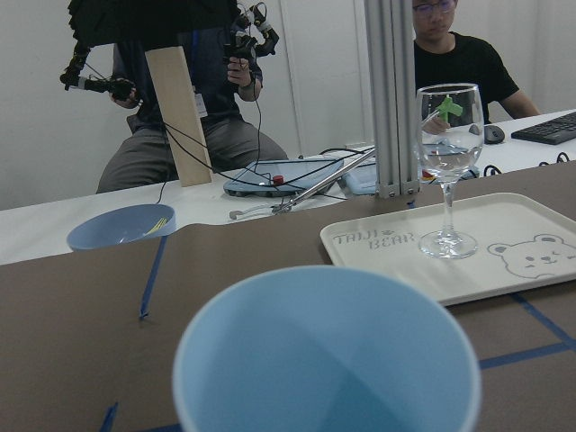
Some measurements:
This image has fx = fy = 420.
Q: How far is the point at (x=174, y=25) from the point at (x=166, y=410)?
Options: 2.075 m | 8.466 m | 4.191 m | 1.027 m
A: 1.027 m
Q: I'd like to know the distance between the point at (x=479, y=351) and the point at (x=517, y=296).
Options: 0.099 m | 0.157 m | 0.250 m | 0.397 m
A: 0.099 m
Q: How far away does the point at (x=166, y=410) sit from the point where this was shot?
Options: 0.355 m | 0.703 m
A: 0.355 m
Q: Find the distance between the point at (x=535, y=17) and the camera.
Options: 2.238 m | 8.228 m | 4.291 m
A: 2.238 m
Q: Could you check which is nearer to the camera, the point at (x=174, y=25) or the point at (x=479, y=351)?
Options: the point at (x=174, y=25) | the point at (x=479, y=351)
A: the point at (x=479, y=351)
